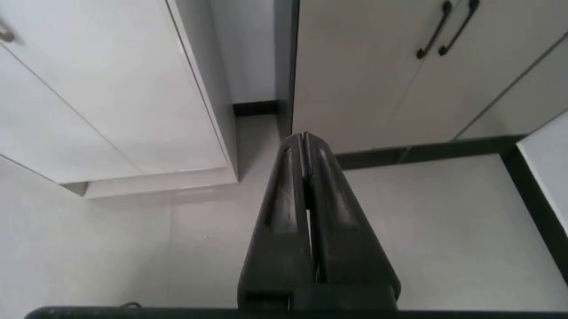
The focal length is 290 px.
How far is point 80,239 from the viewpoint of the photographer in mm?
995

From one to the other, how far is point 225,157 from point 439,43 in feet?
2.133

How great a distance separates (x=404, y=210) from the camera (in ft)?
3.583

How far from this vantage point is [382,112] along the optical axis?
84.0 cm

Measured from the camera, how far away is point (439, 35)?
0.605m

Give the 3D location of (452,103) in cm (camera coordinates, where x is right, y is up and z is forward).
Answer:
(50.2, 16.2, 85.8)

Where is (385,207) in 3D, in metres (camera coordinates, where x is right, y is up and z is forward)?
(0.388, -0.187, 1.092)

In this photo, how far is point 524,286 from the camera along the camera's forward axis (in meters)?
1.008

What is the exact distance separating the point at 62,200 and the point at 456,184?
4.837ft

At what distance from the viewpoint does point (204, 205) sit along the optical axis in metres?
1.061

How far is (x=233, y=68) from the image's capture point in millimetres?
1027

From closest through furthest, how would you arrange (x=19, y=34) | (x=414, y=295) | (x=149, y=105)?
(x=19, y=34) → (x=149, y=105) → (x=414, y=295)

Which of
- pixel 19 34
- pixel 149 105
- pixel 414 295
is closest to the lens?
pixel 19 34

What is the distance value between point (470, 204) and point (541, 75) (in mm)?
514

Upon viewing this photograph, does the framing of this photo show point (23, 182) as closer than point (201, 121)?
No

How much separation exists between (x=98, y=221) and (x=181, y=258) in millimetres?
326

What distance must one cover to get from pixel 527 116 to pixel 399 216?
21.68 inches

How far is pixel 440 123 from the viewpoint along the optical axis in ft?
3.165

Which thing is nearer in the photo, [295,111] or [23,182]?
[295,111]

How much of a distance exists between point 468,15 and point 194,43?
538mm

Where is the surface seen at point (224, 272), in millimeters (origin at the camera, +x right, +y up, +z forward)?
(-191, -386, 981)

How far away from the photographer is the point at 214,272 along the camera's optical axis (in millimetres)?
981
